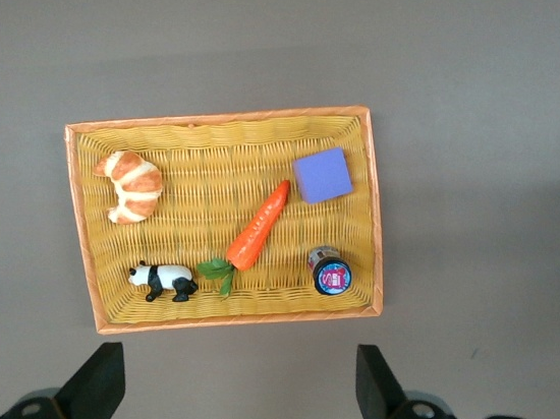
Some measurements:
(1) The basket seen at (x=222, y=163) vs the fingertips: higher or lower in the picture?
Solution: higher
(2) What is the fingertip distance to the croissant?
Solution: ~40.9 centimetres
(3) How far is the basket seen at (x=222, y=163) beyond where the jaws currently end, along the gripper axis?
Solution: ~41.6 centimetres
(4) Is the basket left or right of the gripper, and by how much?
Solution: 5.2 centimetres left
